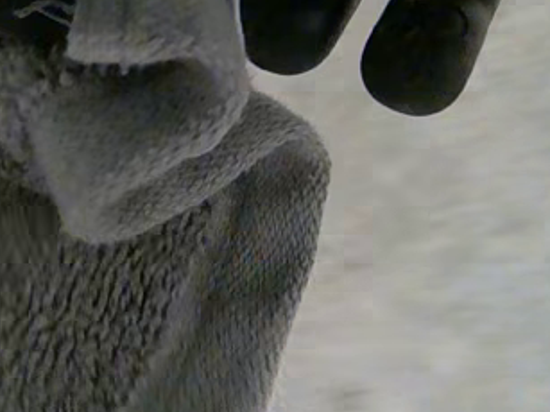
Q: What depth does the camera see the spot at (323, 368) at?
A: 70 centimeters
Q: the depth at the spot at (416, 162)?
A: 67 centimeters
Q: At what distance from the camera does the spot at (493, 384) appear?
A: 65 centimeters
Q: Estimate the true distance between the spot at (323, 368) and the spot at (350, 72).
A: 28 centimeters
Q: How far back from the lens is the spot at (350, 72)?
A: 70 centimeters
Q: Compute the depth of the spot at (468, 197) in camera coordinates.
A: 66 centimeters
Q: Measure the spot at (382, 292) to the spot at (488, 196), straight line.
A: 13 centimeters
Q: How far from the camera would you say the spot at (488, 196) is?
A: 65 centimeters
